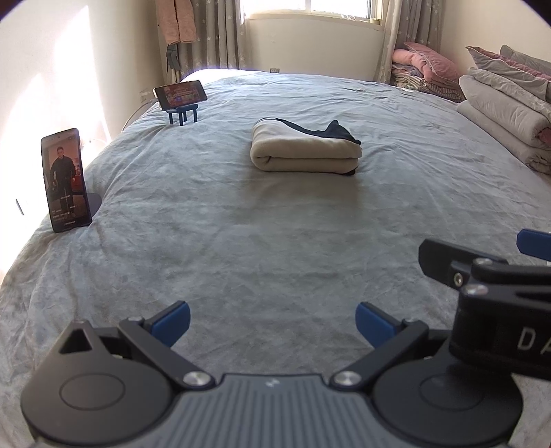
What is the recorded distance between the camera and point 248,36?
1745 mm

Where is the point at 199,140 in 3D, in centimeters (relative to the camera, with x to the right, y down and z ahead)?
(-16.1, -23.0, 53.1)

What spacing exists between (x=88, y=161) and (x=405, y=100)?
170.2 cm

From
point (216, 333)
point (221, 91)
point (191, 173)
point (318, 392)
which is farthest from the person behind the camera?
point (221, 91)

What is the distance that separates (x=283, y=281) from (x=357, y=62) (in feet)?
8.204

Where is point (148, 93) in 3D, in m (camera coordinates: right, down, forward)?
(-1.055, -1.280, 1.749)

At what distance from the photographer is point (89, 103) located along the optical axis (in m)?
1.055

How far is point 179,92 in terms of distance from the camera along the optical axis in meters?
0.602

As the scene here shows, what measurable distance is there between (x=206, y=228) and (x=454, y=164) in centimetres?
60.3

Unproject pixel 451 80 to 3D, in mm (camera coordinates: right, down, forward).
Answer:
(1380, -1241, 1302)

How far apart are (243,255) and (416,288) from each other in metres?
0.211

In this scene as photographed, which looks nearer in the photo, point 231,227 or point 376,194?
point 231,227

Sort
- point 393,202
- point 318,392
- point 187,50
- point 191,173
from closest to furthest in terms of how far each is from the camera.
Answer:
point 318,392, point 393,202, point 191,173, point 187,50

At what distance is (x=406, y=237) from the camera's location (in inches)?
12.87

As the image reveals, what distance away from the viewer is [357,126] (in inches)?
24.19

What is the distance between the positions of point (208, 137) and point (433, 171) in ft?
1.683

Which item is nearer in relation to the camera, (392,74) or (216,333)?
(216,333)

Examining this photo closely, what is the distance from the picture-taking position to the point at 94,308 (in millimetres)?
235

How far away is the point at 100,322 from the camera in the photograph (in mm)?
224

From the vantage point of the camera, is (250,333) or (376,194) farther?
(376,194)

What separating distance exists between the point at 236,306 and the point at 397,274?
19.1cm

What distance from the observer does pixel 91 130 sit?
1.126 metres

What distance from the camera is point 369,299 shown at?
258 millimetres
